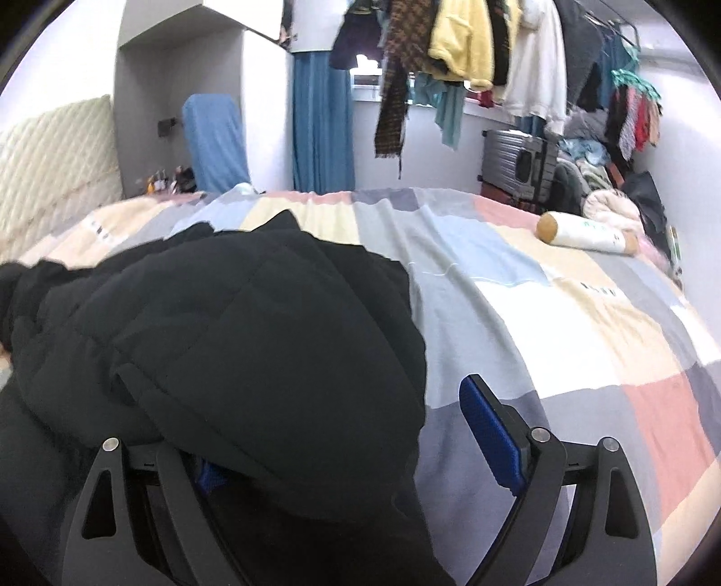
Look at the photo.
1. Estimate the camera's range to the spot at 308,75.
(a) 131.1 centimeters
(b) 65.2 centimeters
(a) 131.1 centimeters
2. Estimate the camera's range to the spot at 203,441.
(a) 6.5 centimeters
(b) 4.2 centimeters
(a) 6.5 centimeters
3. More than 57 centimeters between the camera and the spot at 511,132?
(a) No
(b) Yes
(b) Yes
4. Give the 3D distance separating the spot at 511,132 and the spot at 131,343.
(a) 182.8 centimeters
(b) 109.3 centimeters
(a) 182.8 centimeters
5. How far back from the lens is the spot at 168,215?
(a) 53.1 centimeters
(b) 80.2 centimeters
(a) 53.1 centimeters
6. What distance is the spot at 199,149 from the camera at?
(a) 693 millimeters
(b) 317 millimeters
(a) 693 millimeters
